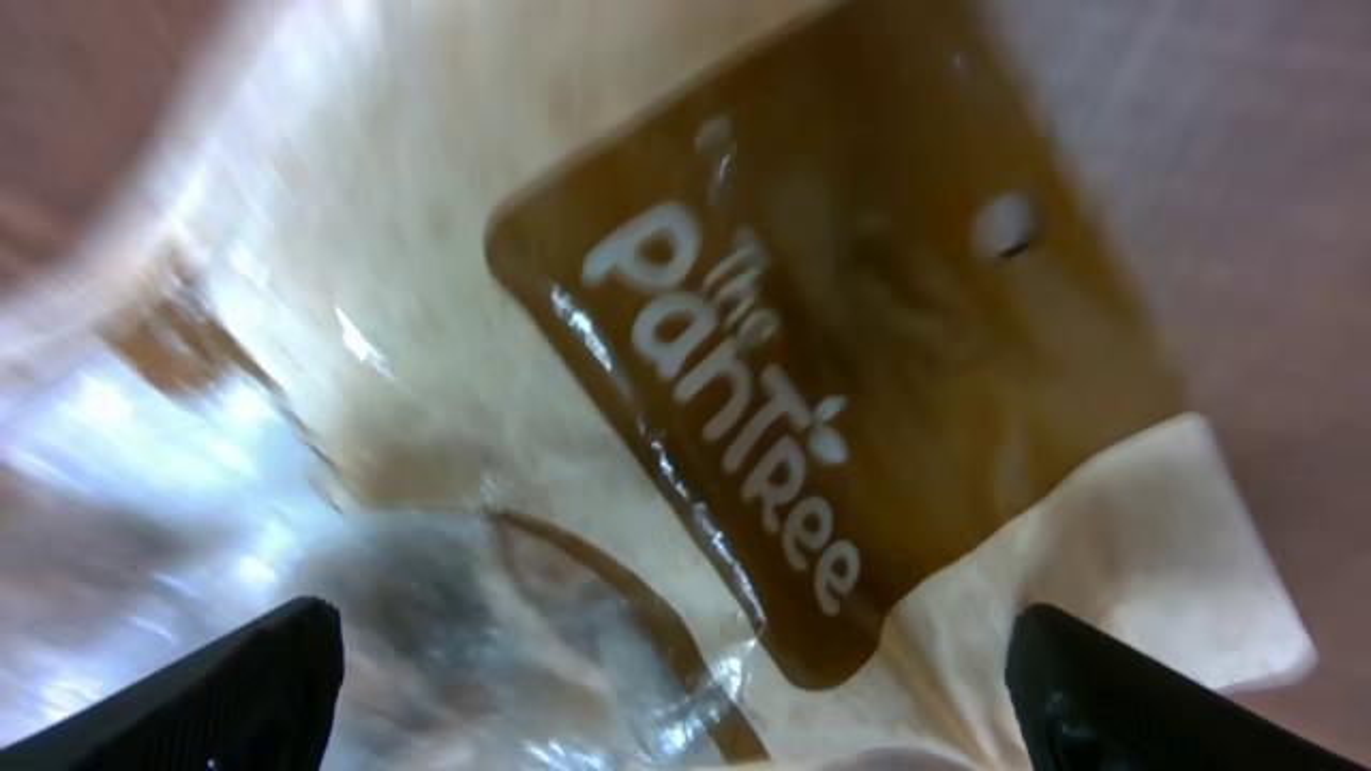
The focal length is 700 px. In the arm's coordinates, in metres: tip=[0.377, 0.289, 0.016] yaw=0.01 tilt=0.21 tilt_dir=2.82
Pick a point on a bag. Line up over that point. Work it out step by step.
Bag: pixel (641, 429)
Spot straight below the gripper: (697, 571)
Offset right in the image: about -0.009 m
Offset up in the image: about 0.023 m
Image right, in the arm's axes = (cos(yaw), sin(yaw)) = (cos(0.01), sin(0.01)) = (1.000, 0.010)
Image up, in the arm's axes = (-sin(yaw), cos(yaw)) = (-0.010, 1.000)
Move = offset right * image right + offset up * image up = -0.009 * (1.000, 0.010) + 0.023 * (-0.010, 1.000) = (-0.009, 0.023) m
New position = tip + move = (0.377, 0.289) + (-0.009, 0.023) = (0.368, 0.312) m
Length of the move = sqrt((-0.009)^2 + 0.023^2) = 0.025 m
Already lined up (within 0.02 m)? 0.025 >= 0.02, so no
